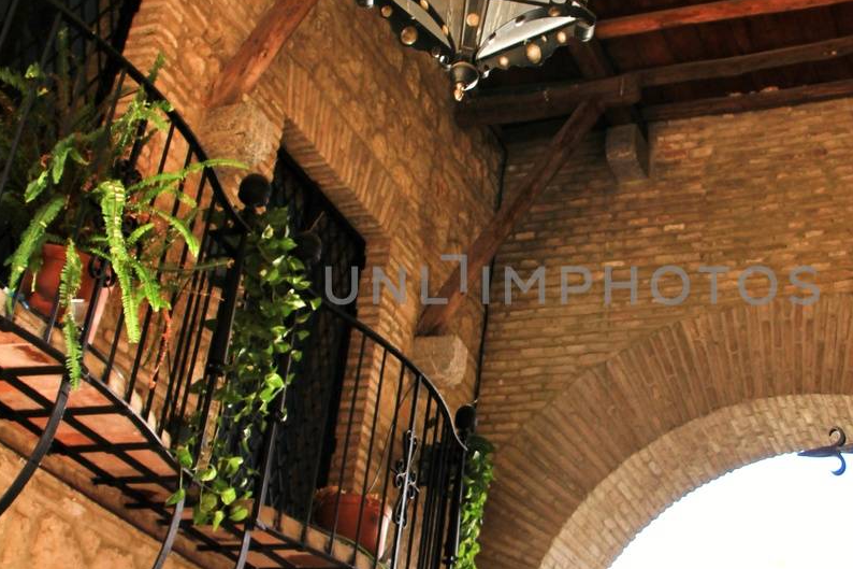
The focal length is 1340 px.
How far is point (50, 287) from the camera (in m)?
3.670
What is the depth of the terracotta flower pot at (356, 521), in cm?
552.3
